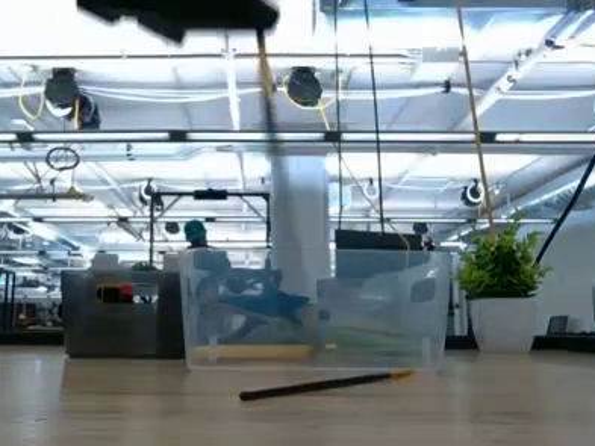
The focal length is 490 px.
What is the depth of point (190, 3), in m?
0.232
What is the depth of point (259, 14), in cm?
23.4
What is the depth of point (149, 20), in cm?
25.9
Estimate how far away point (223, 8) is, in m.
0.233
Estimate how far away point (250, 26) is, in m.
0.240
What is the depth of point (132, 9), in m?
0.231
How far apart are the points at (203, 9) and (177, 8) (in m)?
0.012
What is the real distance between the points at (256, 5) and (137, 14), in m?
0.057
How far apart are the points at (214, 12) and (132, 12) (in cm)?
3.9
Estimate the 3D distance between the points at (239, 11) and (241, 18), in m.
0.003
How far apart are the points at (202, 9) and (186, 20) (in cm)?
1.1
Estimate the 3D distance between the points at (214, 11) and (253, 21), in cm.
1.9
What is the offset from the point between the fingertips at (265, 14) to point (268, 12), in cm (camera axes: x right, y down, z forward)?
0.1, 0.0, 0.0
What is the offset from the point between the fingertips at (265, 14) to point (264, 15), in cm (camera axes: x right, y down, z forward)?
-0.1, 0.2, -0.3
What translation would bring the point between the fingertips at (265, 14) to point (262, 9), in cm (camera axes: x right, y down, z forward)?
-0.2, 0.0, -0.4
